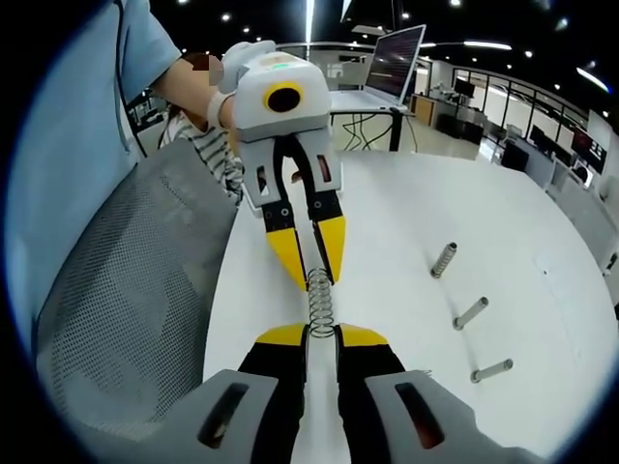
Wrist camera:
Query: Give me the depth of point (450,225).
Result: 31.0 centimeters.
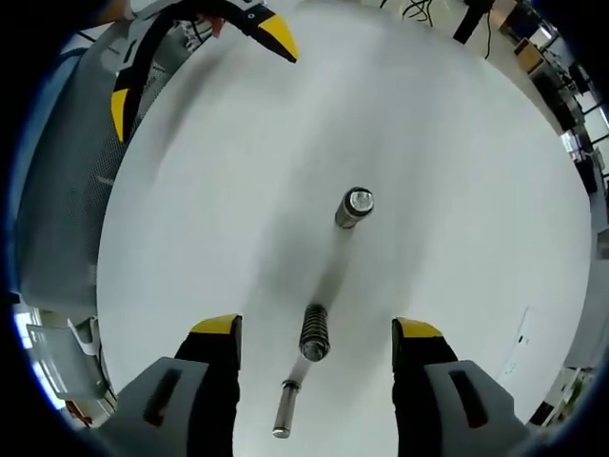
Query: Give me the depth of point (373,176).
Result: 15.0 centimeters.
